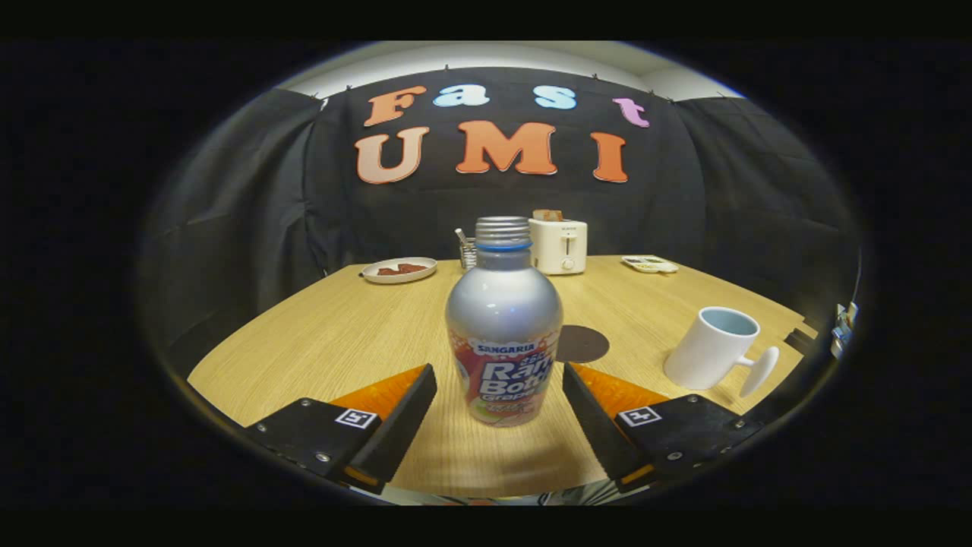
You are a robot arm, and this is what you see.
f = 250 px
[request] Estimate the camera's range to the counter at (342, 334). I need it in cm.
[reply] about 28.4 centimetres
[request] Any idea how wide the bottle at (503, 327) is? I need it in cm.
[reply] about 5.7 centimetres
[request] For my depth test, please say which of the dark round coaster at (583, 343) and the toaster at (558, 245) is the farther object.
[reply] the toaster
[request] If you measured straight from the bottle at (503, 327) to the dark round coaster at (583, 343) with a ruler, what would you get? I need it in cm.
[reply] about 16.9 centimetres
